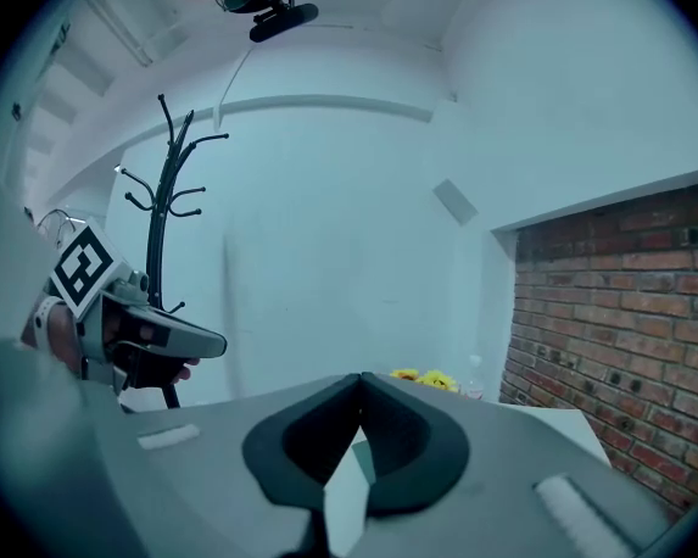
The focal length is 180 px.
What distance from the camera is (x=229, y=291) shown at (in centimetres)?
82.0

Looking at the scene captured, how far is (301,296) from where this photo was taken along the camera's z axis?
2.737 feet

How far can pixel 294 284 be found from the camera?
833 mm

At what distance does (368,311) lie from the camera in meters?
0.846

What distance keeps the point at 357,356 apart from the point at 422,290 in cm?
44.6

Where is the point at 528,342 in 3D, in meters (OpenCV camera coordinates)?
(0.782, 0.283, 0.580)

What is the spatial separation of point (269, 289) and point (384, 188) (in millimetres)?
738

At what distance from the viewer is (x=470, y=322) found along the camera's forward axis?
0.750m

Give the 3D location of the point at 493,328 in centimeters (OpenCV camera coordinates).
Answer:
(67.5, 23.2, 70.4)

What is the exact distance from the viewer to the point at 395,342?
0.848 m

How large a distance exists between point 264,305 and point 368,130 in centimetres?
106.0

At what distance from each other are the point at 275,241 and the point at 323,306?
375mm

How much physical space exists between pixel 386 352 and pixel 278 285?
23.81 inches

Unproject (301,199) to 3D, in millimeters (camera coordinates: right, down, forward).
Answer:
(-230, -382, 836)

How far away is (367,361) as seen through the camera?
842mm

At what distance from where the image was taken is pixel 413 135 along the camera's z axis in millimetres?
862

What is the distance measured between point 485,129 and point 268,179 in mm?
1140

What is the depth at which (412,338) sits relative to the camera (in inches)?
33.47
